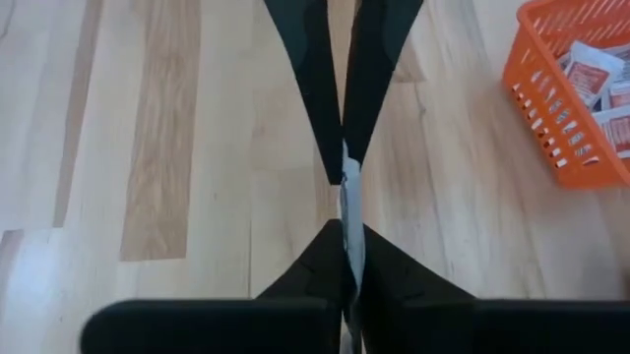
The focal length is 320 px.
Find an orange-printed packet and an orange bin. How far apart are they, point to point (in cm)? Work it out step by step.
Orange-printed packet: at (594, 69), depth ~ 20.5 cm
Orange bin: at (558, 21), depth ~ 18.9 cm
Gap across the image ~ 4.2 cm
Depth gap = 20.5 - 18.9 = 1.6 cm
Straight-line distance = sqrt(gap across the image**2 + depth gap**2) = sqrt(4.2**2 + 1.6**2) = 4.5 cm
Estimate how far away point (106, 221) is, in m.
0.22
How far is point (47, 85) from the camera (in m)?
0.26
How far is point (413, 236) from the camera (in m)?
0.20
